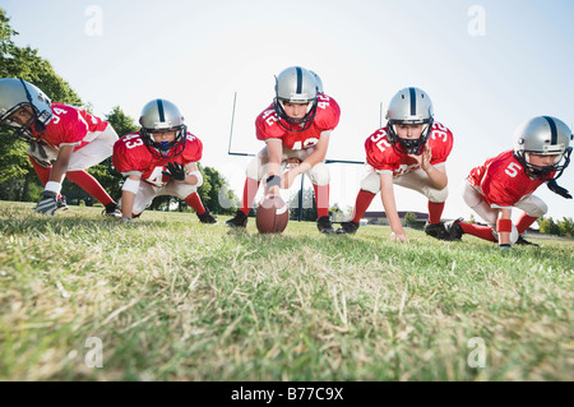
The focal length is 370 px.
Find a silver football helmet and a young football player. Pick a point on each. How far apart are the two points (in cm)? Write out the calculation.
Silver football helmet: pixel (410, 115), depth ≈ 176.8 cm
Young football player: pixel (292, 143), depth ≈ 203.6 cm
Offset across the image ≈ 56.6 cm
Depth offset = 203.6 - 176.8 = 26.8 cm
Total distance = √(offset across the image² + depth offset²) = √(56.6² + 26.8²) = 62.6 cm
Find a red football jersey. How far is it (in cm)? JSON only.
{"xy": [402, 160], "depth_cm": 204.7}
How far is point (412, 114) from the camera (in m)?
1.765
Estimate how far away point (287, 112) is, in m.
1.857
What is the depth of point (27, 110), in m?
1.895
